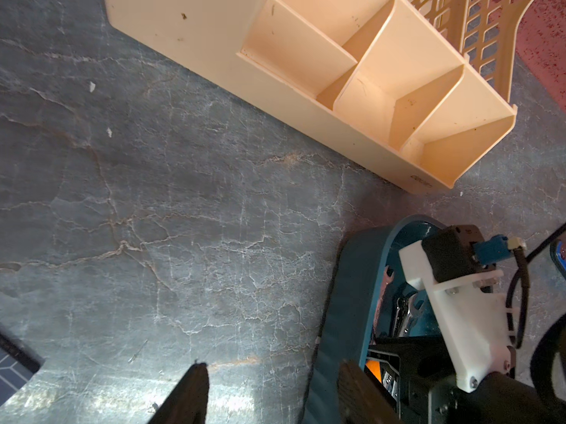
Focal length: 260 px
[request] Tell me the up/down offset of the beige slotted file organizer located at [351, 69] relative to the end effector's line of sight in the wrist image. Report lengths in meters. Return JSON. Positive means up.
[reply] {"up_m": 0.100}
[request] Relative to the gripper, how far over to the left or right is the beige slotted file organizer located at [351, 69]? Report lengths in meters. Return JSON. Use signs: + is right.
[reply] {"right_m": 0.058}
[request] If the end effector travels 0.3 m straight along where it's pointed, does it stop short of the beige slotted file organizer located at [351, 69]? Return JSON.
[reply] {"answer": false}
